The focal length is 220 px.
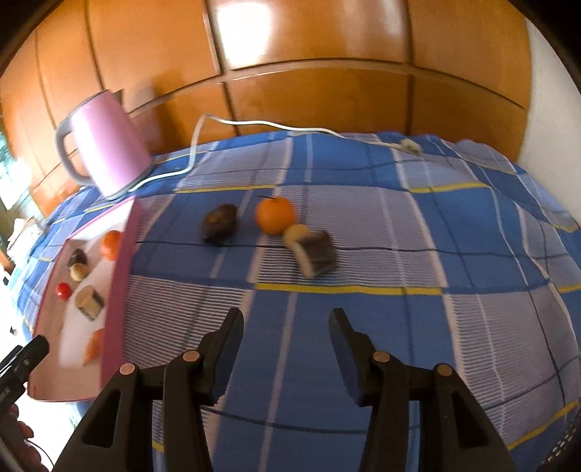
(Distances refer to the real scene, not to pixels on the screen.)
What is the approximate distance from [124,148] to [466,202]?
0.600 m

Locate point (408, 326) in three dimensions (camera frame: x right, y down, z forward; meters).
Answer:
(0.093, 0.056, 0.145)

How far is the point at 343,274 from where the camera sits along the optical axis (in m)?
0.187

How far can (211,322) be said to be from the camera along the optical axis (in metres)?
0.170

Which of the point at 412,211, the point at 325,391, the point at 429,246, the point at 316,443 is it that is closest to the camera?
the point at 316,443

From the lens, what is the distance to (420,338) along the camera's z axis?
5.37 inches

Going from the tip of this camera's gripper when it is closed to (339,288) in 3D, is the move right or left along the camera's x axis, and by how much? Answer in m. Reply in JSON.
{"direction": "right", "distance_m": 0.043}

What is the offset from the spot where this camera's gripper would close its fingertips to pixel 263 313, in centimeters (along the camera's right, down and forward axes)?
(-1.9, 1.1, 4.2)

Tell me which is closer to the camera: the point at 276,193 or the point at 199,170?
the point at 276,193

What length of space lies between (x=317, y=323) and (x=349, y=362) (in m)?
0.083

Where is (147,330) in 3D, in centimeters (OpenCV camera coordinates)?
(-12.6, 6.9, 16.6)

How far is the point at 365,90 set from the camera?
1.129 feet

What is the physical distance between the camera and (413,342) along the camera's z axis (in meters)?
0.136

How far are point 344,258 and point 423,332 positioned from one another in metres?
0.097

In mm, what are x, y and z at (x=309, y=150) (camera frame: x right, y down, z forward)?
(39, -172, 344)

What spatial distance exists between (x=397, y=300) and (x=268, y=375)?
0.115 m

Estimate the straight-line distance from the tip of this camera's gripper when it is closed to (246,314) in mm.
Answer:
55

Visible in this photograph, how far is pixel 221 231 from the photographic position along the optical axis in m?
0.216

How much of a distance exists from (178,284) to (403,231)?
0.771 feet

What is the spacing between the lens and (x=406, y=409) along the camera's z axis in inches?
1.83

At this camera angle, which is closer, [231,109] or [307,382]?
[307,382]

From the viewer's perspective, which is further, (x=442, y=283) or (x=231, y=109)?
(x=231, y=109)

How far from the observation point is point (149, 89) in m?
0.365

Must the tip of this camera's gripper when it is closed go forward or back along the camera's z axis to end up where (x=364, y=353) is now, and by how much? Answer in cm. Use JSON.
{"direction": "back", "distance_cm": 5.3}

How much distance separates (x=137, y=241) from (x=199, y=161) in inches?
8.53

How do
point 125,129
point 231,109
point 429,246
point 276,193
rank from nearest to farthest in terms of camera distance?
point 429,246
point 276,193
point 125,129
point 231,109

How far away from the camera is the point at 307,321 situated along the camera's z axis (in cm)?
16.2
